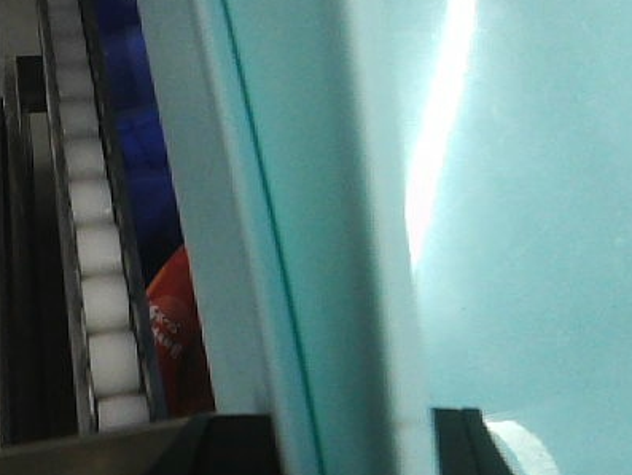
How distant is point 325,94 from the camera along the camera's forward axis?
0.074 metres

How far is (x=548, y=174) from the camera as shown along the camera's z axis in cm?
20.5

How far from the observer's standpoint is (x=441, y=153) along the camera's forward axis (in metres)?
0.194

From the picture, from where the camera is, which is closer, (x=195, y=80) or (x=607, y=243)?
(x=195, y=80)

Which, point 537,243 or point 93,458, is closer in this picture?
point 537,243

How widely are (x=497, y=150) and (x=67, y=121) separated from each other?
370mm

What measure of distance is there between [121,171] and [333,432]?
41.9 centimetres

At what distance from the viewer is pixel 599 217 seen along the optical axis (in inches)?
8.26

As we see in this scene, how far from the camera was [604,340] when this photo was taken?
8.38 inches

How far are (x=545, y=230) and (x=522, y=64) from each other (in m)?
0.043

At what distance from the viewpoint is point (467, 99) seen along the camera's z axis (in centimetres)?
19.5

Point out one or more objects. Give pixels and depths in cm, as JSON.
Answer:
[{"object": "pale aqua blue bin", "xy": [594, 204], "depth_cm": 21.0}]

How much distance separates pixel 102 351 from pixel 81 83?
212mm

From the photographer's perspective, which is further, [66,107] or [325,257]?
[66,107]

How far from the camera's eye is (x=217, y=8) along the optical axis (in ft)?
0.304

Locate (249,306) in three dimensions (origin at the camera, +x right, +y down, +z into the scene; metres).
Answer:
(-0.008, 0.008, 0.090)

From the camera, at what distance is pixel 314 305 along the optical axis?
8.0cm

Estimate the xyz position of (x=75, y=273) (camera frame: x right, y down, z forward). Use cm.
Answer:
(-12.6, 1.9, 41.5)
